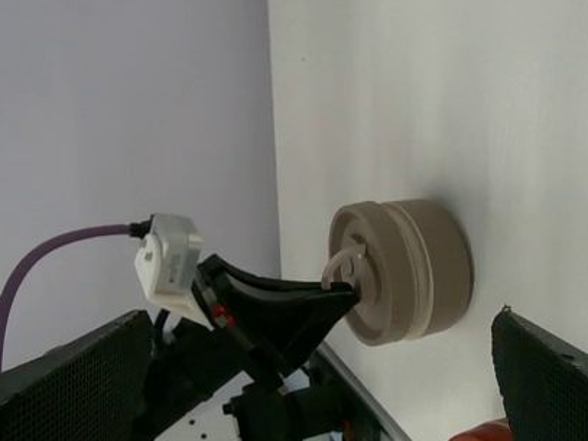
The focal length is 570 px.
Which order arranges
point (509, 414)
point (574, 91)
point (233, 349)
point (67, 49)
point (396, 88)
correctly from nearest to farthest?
point (509, 414)
point (574, 91)
point (233, 349)
point (396, 88)
point (67, 49)

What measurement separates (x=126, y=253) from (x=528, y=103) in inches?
27.11

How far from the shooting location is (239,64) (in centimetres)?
87.2

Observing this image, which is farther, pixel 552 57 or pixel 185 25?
pixel 185 25

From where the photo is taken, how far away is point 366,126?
22.36 inches

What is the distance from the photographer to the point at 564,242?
0.337 m

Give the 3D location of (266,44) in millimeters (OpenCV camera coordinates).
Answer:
(-41, -268, 877)

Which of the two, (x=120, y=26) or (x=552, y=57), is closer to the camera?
(x=552, y=57)

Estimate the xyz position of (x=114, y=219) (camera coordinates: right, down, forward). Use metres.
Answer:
(-0.269, -0.002, 0.872)

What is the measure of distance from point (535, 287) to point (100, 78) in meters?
0.665

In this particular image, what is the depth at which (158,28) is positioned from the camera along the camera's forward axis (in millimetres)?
821

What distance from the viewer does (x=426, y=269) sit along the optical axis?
16.37 inches

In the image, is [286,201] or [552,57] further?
[286,201]

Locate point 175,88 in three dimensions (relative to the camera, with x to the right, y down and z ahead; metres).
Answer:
(-0.173, -0.192, 0.850)

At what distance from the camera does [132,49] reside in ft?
2.680

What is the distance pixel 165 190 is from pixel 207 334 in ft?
1.686

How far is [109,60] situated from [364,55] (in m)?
0.420

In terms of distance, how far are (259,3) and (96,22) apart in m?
0.233

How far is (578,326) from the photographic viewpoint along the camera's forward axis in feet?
1.096

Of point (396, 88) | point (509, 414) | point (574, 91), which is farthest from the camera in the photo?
point (396, 88)

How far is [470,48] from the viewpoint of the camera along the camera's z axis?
39.8 cm

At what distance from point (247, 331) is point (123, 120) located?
536mm

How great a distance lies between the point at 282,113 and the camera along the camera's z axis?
80.6 cm
